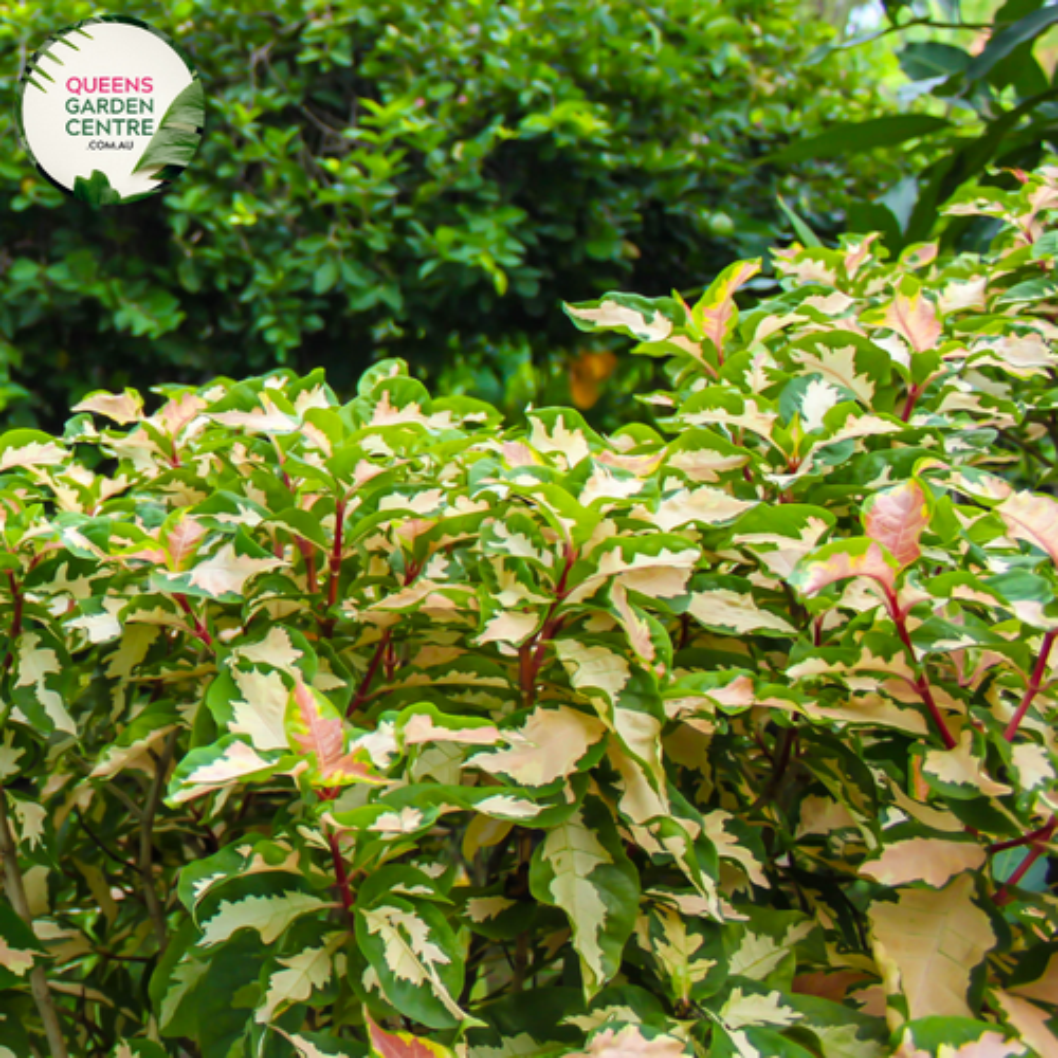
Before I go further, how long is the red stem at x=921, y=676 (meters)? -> That's around 0.114 m.
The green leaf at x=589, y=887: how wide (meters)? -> Maybe 0.065 m.
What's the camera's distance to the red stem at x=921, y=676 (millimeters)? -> Somewhere near 938 mm.
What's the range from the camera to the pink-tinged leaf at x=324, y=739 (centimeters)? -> Estimated at 87.1 cm.
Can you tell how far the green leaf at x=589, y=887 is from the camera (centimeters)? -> 92.2 cm from the camera.
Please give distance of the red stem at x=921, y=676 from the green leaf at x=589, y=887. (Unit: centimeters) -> roughly 25.2 cm
